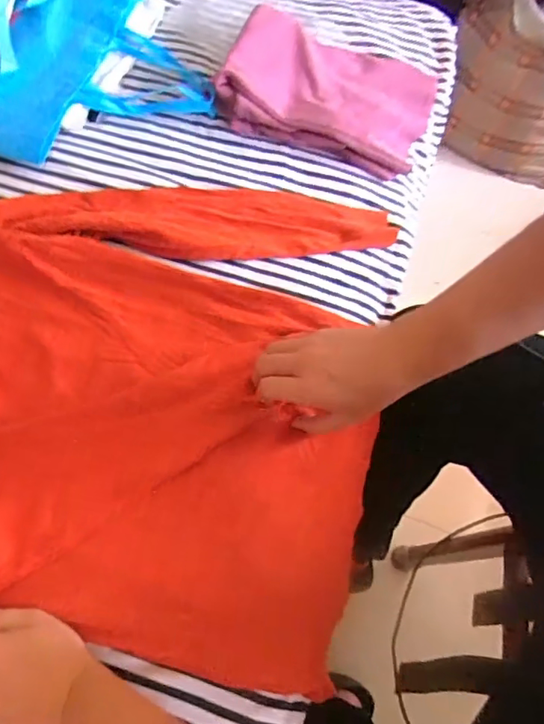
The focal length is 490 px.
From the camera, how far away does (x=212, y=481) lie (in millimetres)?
468

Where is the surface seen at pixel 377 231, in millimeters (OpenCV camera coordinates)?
(117, -157, 661)

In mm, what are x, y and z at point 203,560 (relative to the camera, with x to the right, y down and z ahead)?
(-67, 183, 435)

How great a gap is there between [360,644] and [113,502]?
664 mm

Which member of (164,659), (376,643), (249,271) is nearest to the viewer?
(164,659)

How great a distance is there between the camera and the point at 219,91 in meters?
0.67

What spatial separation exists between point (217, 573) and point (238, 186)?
0.48m

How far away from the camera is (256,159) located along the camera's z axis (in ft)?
2.26

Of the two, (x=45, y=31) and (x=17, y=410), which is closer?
(x=17, y=410)

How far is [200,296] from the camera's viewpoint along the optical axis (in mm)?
550

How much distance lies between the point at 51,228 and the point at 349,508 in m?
0.45

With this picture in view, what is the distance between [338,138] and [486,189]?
98.3cm

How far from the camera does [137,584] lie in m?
0.41

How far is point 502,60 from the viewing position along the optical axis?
1.34 meters

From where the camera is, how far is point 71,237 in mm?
533

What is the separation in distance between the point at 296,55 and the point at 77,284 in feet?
1.50

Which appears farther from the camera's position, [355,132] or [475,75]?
[475,75]

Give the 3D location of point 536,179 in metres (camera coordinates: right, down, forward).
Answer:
(0.671, -0.479, 1.545)

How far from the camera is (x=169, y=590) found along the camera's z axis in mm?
411

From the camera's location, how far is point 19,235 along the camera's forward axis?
52.0 centimetres

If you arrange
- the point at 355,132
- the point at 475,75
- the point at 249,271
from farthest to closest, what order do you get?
the point at 475,75, the point at 355,132, the point at 249,271

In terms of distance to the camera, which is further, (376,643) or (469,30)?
(469,30)

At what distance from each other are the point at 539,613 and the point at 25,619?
45.8 cm
